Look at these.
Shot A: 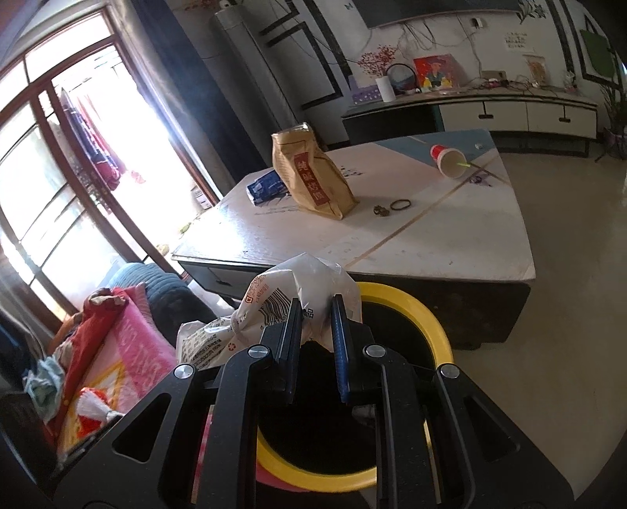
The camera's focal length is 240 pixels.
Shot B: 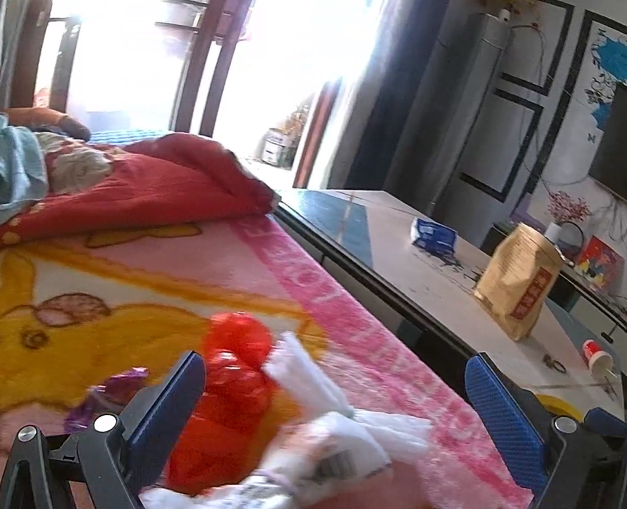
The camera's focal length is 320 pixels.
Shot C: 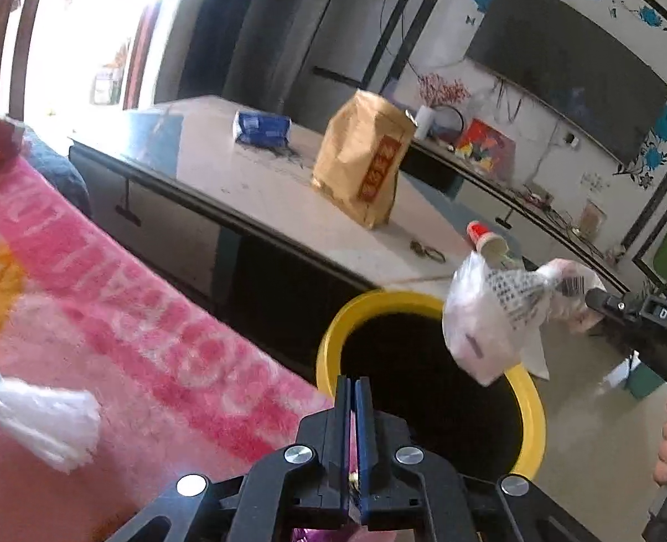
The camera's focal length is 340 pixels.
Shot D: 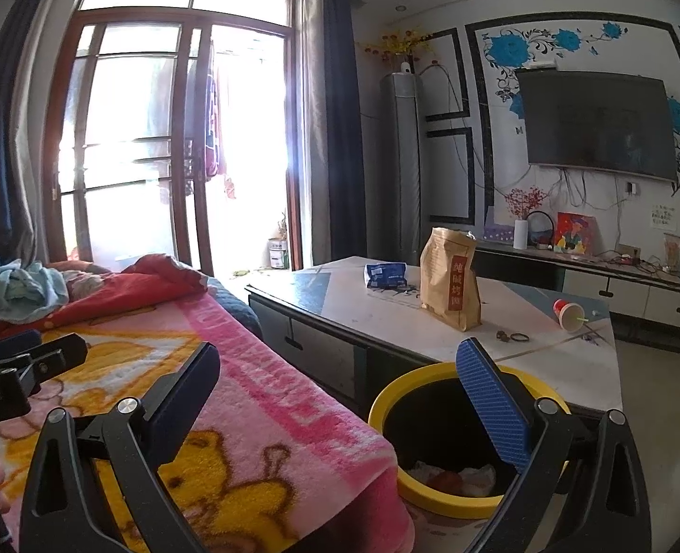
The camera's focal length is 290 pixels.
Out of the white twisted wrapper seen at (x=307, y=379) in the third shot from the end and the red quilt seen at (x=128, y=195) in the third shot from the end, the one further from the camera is the red quilt.
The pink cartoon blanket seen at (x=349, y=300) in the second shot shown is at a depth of 39.3 centimetres.
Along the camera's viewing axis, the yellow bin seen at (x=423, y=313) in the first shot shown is 24.8 centimetres out.
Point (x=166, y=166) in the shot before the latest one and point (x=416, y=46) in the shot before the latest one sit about 187.1 centimetres from each other.
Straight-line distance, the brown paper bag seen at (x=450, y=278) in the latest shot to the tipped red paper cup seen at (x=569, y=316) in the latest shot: 37.4 centimetres.
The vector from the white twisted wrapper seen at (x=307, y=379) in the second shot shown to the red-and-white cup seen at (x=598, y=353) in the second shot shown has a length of 93.4 centimetres.
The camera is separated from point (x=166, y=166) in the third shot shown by 65.1 centimetres.
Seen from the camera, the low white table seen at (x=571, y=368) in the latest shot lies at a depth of 46.6 centimetres.
